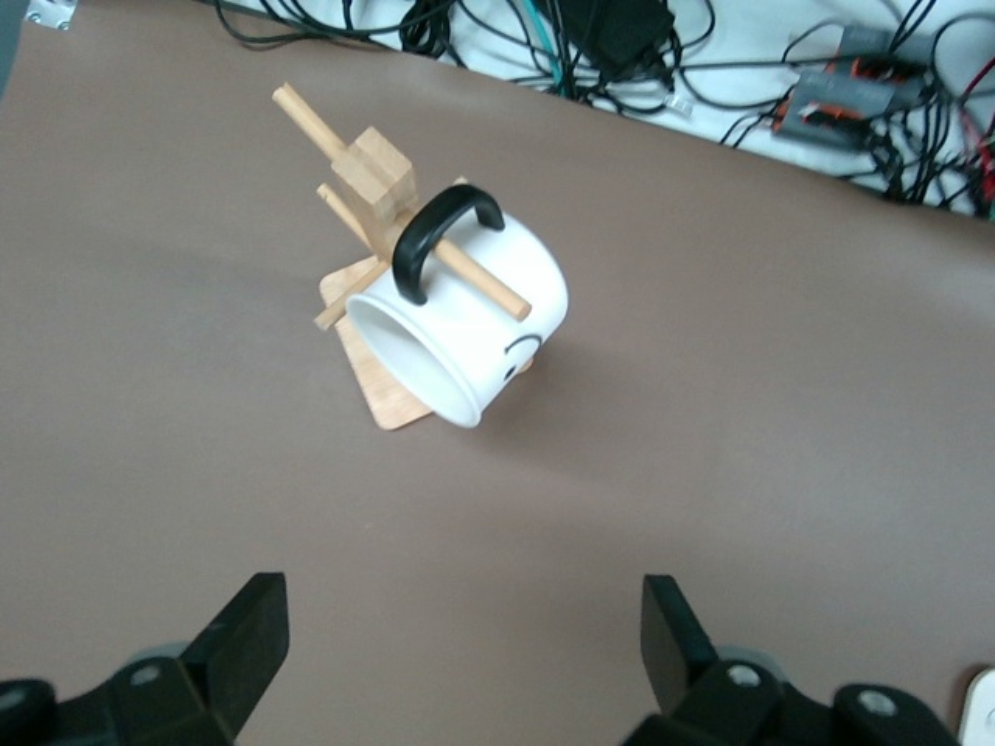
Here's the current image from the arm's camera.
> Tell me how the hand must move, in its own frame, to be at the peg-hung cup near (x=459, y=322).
10 millimeters left / 78 millimeters up / 132 millimeters forward
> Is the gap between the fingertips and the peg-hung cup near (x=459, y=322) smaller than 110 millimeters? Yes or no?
No
